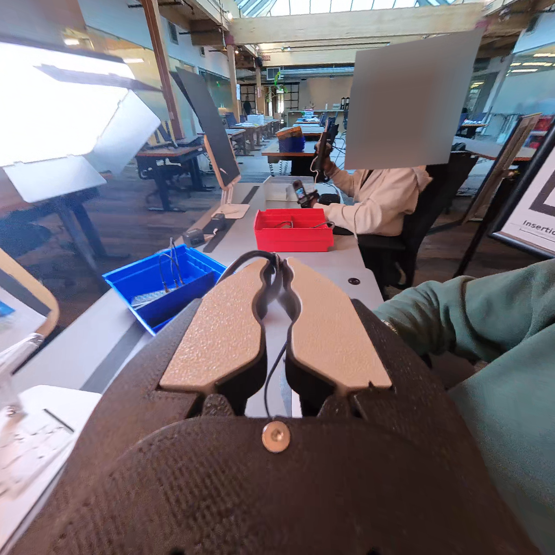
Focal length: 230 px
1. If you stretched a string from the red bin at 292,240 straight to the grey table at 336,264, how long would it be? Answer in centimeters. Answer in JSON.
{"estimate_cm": 18}
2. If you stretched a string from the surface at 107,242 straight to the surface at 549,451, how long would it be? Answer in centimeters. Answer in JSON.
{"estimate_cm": 321}
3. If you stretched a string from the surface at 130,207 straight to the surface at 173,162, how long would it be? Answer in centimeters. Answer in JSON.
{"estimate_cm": 94}
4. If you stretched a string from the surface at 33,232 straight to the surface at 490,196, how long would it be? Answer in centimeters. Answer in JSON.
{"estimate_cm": 266}
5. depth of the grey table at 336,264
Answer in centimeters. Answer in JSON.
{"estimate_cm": 81}
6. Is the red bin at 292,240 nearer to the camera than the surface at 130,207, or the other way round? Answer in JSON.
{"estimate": "red bin at 292,240"}
